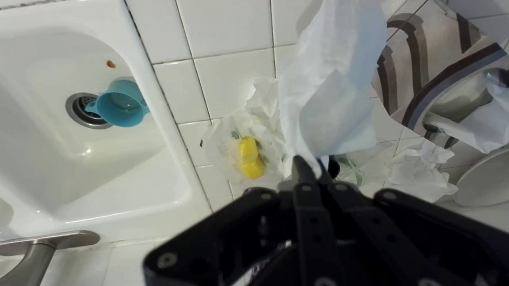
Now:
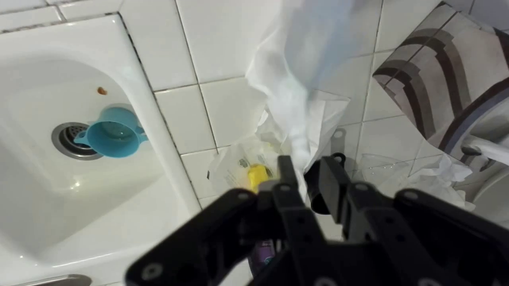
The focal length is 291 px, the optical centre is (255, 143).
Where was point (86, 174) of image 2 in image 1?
[97, 142]
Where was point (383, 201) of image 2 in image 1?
on the gripper
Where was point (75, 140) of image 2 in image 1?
[86, 109]
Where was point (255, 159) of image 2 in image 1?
[245, 131]
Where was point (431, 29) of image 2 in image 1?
[407, 14]
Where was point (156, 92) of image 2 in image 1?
[154, 65]
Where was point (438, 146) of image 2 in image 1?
[401, 122]
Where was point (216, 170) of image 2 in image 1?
[209, 139]
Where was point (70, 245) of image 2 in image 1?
[81, 205]
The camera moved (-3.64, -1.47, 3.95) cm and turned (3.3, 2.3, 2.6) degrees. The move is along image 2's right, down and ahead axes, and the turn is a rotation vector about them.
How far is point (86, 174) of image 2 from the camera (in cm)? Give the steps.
Match in image 1: (97, 142)
Lens distortion: small
With the camera's turn undone = (97, 142) rotated by (-3.3, -2.3, -2.6) degrees = (82, 167)
Shift in y = 167 - 174 = -7 px, too small to triangulate
Estimated depth ≈ 72.2 cm
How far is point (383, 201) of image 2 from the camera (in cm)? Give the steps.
Match in image 1: it moves with the camera, so can't triangulate
Estimated depth ≈ 12.0 cm
